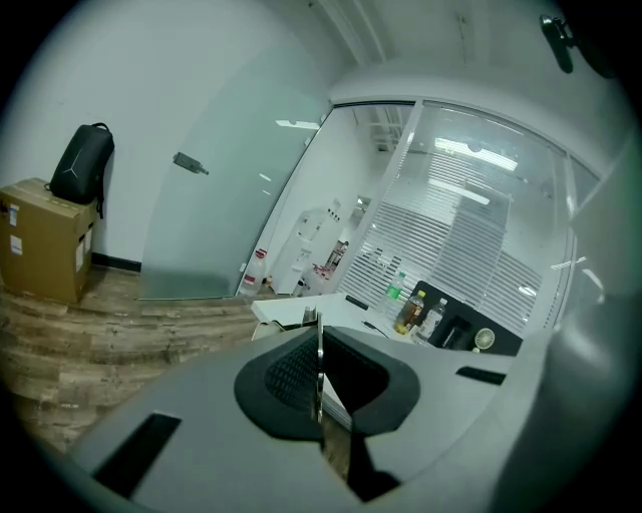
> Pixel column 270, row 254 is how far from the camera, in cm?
About 199.1 centimeters
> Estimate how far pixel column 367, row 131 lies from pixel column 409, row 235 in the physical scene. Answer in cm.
About 281.4 centimeters
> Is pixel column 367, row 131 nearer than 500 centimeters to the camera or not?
Yes
